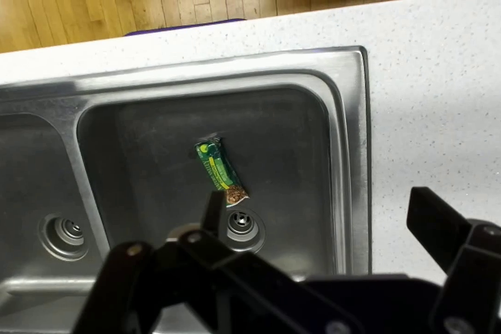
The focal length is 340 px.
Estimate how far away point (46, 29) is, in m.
1.393
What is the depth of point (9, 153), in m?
0.656
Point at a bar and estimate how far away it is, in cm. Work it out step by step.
Pixel: (219, 167)
Edges: (205, 138), (236, 204)
Size in the image = sqrt((236 - 205)**2 + (204 - 138)**2) = 73 px
Real size ~ 13.3 cm
Distance from the camera = focal length * real size / size in the image = 340 * 13.3 / 73 = 61.9 cm
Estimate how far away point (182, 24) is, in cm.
130.4
